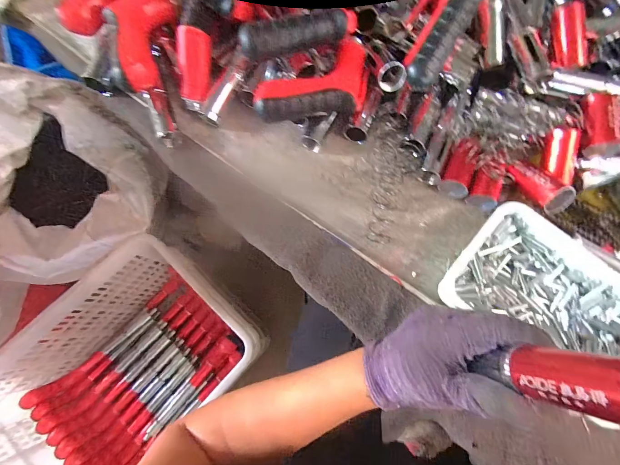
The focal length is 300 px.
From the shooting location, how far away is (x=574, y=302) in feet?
0.955

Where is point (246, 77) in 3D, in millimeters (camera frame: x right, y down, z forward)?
(-75, -185, 351)

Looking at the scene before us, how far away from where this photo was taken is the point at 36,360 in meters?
0.653

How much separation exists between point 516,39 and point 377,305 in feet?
1.104

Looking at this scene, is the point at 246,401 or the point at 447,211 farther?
the point at 447,211

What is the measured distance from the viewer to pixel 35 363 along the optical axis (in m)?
0.658

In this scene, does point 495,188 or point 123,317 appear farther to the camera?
point 123,317

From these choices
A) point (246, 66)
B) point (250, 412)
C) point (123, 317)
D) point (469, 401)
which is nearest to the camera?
point (469, 401)

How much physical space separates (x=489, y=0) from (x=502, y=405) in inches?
15.68

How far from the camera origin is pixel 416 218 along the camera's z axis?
1.085ft

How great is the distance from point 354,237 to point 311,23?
218 millimetres

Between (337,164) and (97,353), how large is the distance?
0.855 meters

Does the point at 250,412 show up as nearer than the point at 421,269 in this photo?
Yes

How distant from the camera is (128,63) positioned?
0.308m

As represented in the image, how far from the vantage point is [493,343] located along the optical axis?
19.0 cm

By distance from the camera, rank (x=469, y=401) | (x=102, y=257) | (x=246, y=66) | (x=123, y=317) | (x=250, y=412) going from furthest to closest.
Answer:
(x=123, y=317) > (x=102, y=257) > (x=246, y=66) > (x=250, y=412) > (x=469, y=401)

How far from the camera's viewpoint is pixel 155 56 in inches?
14.41

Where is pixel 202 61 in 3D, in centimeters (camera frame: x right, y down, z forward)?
(-11.8, -18.9, 32.5)

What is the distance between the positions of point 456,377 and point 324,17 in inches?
13.04

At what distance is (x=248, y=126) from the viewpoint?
357mm

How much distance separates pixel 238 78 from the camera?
34.7 centimetres

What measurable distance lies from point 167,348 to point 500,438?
2.535 feet

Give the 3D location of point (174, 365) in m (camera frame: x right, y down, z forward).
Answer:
(-0.355, 0.350, 0.776)
